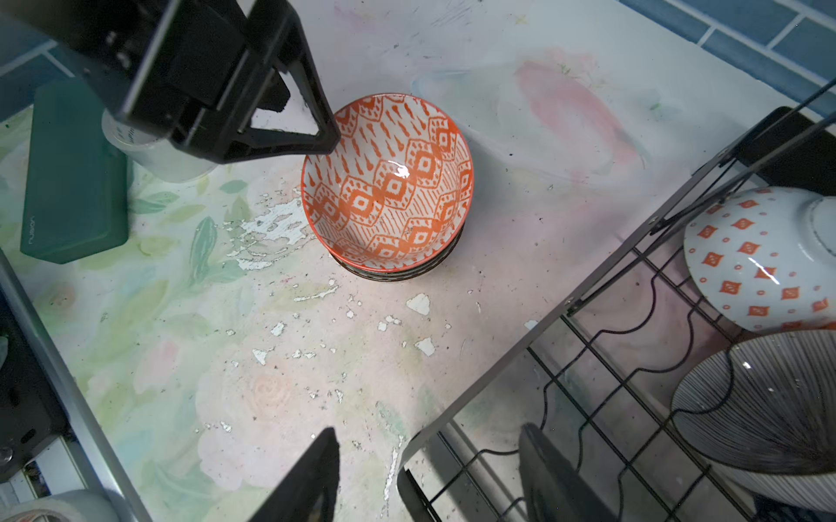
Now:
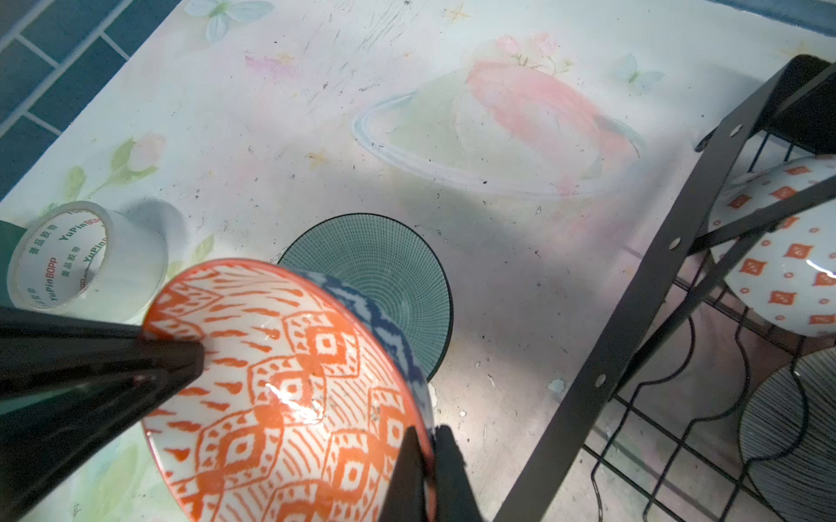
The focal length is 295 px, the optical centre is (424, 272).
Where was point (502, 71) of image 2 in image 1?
[546, 74]
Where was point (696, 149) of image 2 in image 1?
[692, 174]
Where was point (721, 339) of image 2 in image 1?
[677, 325]
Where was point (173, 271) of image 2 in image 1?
hidden
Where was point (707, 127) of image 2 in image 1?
[705, 159]
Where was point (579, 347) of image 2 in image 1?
[557, 300]
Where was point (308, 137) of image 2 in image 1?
[371, 82]
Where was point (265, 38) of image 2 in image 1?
out of view
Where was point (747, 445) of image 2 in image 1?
[678, 402]
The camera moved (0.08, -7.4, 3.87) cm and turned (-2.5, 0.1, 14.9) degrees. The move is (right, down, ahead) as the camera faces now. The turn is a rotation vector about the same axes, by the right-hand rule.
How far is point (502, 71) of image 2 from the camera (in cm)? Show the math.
Same point in image 1: (546, 74)
Lens distortion: small, but non-square pixels can throw off triangulation
Estimated depth ≈ 30.4 cm
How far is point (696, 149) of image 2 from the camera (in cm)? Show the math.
Same point in image 1: (692, 174)
Lens distortion: small
Corrected for the turn = (692, 174) rotated by (2.5, -0.1, -14.9) degrees = (660, 92)
Parallax in y = 92 - 149 = -57 px
Pixels from centre = 92 - 272 = -180 px
Depth = (focal length × move down - pixels from centre × move ahead) / parallax = (295 × (-7.4) - (-180) × 3.87) / (-57) = (-2183 - (-696.6)) / (-57) = -1486.4 / (-57) = 26.1 cm
